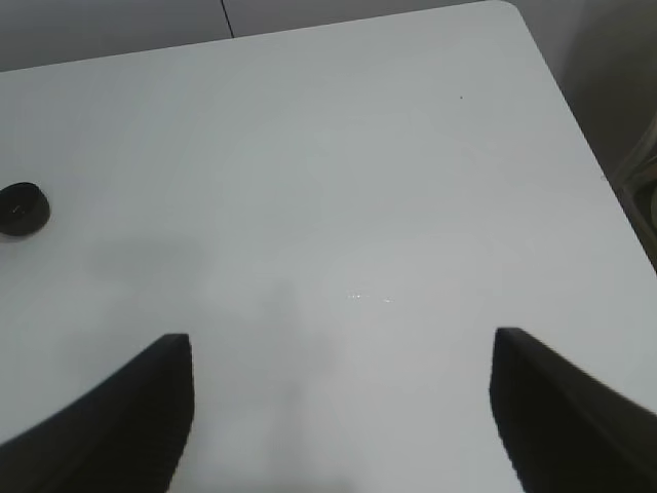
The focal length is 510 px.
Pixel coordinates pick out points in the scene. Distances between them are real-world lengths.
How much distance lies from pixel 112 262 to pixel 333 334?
7.58 inches

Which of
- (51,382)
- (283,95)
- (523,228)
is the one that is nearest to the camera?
(51,382)

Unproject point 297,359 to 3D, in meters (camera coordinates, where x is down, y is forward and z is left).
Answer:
(0.093, 0.363, 0.022)

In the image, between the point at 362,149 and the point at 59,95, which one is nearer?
the point at 362,149

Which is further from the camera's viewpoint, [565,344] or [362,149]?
[362,149]

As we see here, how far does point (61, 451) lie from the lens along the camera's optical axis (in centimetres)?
7.3

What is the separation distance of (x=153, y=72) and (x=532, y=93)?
0.394m

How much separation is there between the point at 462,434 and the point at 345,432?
0.246 metres

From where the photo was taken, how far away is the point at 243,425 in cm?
33.7

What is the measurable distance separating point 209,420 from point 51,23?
668mm

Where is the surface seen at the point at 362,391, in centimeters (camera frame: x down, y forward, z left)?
(11.0, 34.7, -2.3)

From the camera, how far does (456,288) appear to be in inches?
15.26

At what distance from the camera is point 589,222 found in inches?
16.30

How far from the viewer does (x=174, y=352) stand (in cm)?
10.4

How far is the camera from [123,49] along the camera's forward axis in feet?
2.151

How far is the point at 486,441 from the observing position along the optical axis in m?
0.092

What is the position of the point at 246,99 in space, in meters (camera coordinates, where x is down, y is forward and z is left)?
(-0.133, 0.527, 0.084)

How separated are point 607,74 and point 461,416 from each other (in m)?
0.823

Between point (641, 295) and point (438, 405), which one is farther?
point (641, 295)

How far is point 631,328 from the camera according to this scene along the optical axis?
0.361m

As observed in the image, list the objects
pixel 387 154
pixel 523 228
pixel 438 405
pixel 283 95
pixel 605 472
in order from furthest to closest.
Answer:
pixel 283 95, pixel 387 154, pixel 523 228, pixel 438 405, pixel 605 472

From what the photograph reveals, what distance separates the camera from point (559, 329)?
0.364 metres

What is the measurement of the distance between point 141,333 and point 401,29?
1.383 feet
